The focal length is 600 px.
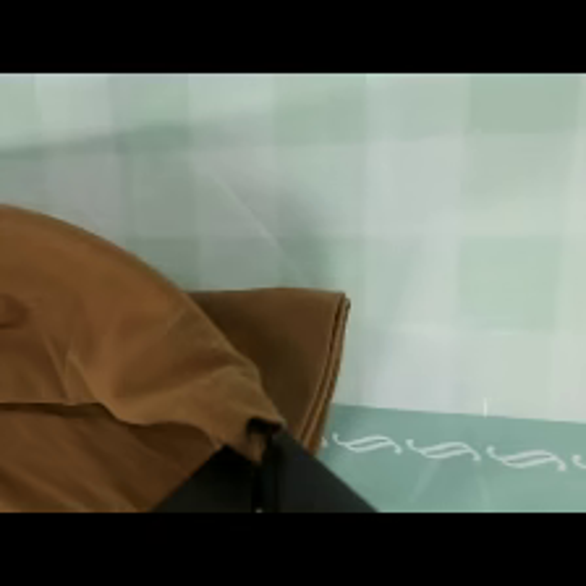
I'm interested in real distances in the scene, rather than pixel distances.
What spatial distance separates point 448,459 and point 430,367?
4.8 centimetres

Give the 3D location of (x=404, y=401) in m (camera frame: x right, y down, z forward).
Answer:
(0.072, 0.037, 0.288)

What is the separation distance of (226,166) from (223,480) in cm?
17.3

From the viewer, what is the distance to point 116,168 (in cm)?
29.5

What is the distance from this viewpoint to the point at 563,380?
0.265m

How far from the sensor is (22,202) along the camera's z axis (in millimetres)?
316

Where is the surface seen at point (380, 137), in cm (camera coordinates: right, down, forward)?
(5.4, -8.1, 25.7)

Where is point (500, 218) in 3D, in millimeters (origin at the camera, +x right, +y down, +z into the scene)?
(104, -45, 253)

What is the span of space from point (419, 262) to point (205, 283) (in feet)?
0.342

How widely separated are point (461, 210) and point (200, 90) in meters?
0.128

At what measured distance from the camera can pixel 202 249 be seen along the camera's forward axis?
0.296m

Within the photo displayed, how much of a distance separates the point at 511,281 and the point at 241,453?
15.6cm

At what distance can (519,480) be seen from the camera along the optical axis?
0.929 feet

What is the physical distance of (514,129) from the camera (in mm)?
242

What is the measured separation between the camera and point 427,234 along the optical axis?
263 mm

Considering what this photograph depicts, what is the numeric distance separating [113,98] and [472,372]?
0.693 ft

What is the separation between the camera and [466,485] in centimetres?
29.1

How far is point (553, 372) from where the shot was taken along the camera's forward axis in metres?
0.265
